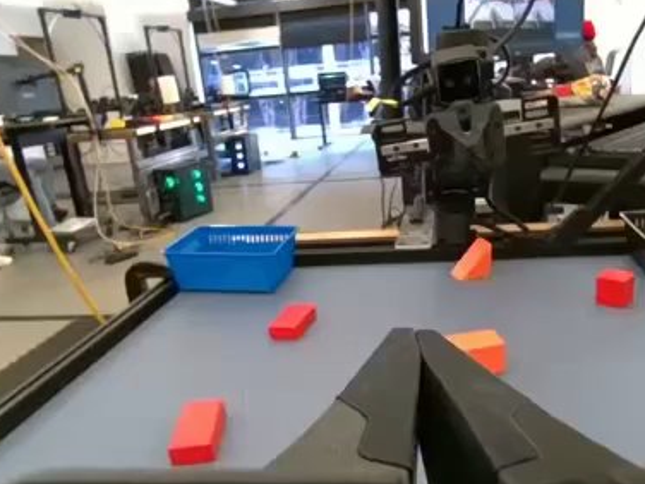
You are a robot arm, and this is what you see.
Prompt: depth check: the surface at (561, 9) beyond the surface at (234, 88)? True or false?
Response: false

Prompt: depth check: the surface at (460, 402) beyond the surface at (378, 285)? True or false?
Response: false

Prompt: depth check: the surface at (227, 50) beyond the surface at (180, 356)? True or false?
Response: true

